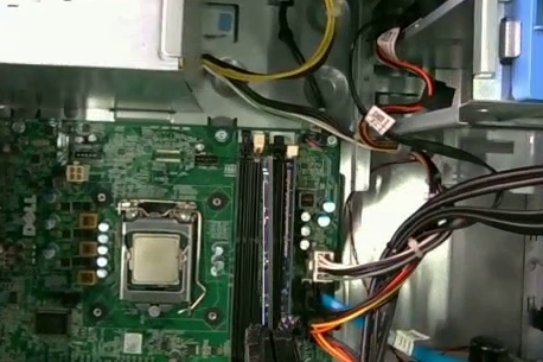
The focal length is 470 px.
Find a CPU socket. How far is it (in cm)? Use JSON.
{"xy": [161, 232], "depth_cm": 30.4}
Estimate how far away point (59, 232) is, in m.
0.307
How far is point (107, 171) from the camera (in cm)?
30.8
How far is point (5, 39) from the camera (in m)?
0.165
